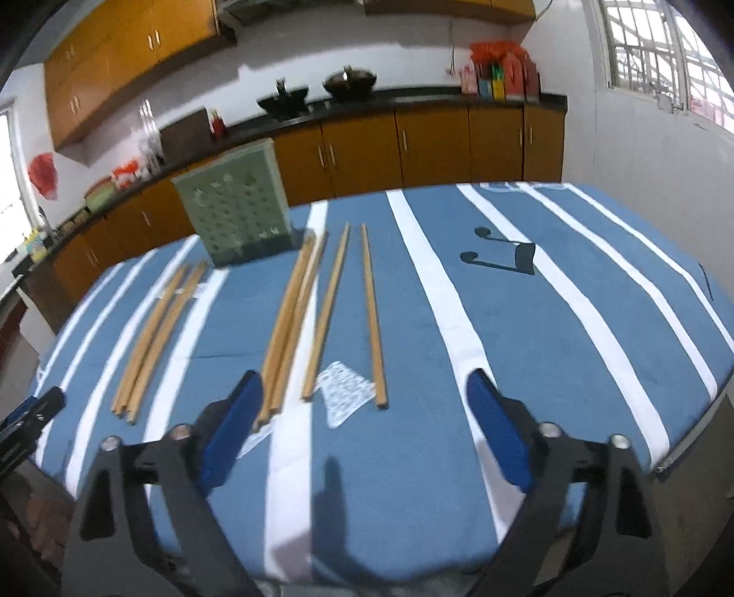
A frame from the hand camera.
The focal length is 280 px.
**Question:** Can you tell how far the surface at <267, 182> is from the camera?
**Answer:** 0.303 m

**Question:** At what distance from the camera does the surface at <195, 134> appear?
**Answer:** 1.467 m

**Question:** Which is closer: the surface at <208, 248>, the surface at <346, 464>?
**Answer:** the surface at <346, 464>

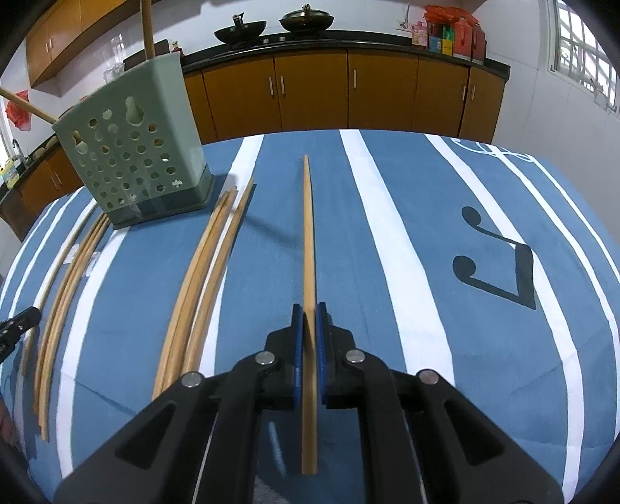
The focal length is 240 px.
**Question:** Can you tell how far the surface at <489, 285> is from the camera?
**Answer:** 0.133 m

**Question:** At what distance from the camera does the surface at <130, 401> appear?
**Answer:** 0.094 m

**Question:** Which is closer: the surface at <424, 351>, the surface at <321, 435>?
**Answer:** the surface at <321, 435>

